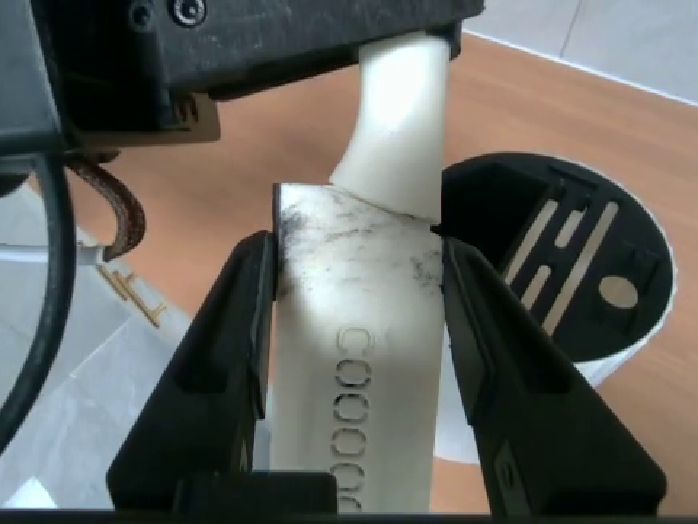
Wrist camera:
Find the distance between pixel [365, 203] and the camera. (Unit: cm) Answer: Depth: 13.1 cm.
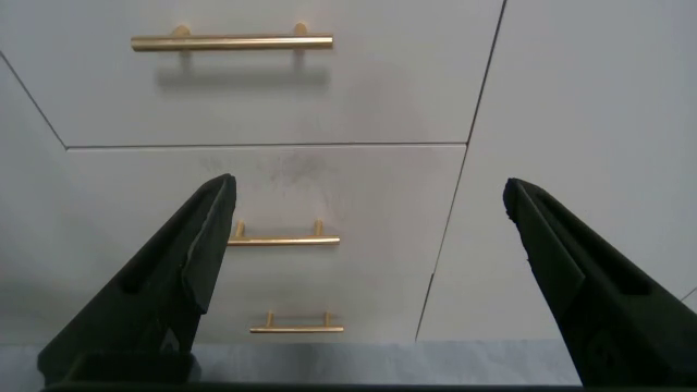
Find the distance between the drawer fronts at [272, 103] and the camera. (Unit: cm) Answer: Depth: 29.6 cm.
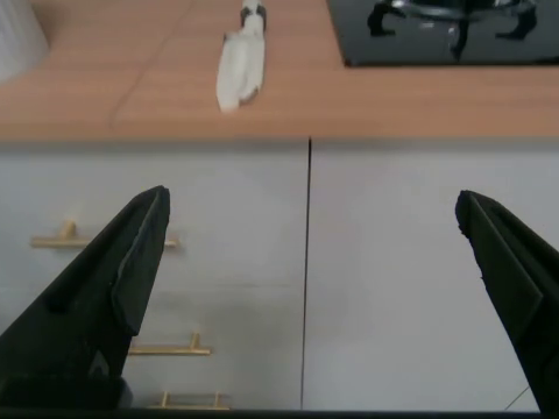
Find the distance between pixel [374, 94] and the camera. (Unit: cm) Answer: Depth: 29.9 cm.
